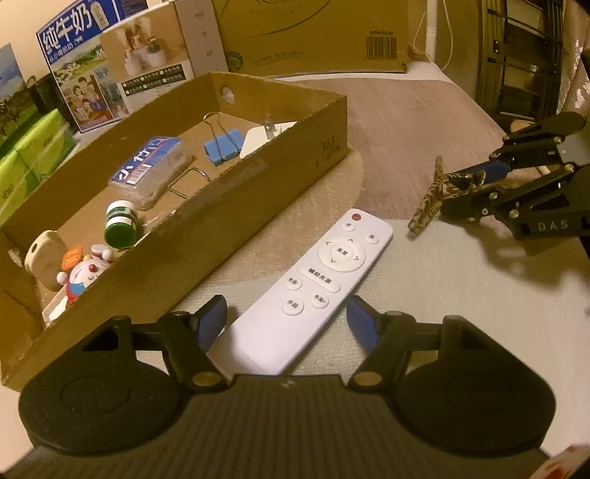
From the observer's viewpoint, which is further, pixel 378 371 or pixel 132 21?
pixel 132 21

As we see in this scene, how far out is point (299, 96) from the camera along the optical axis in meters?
0.23

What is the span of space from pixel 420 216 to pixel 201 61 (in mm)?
333

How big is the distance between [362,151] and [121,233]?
0.23 meters

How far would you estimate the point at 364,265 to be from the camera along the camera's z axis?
6.44 inches

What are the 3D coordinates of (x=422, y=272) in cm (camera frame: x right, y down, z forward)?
(9.0, 2.6, 16.7)

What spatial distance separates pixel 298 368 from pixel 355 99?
331 millimetres

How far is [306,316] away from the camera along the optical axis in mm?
142

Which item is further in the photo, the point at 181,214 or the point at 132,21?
the point at 132,21

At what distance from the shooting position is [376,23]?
12.75 inches

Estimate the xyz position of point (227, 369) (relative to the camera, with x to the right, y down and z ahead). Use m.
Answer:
(-0.031, 0.069, 0.124)

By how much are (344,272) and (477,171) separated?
0.449 ft

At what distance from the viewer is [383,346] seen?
0.248ft

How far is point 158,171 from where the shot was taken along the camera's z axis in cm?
23.8

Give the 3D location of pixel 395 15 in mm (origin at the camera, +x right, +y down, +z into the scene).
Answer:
(169, -346, 308)

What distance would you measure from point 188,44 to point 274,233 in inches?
10.77

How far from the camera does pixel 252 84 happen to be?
26.6 cm

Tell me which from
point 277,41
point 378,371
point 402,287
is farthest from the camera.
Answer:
point 277,41

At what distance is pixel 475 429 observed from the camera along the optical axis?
0.04 m

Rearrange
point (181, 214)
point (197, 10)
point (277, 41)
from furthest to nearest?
point (277, 41) → point (197, 10) → point (181, 214)

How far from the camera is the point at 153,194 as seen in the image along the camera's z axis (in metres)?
0.24

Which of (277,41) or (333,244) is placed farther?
(277,41)
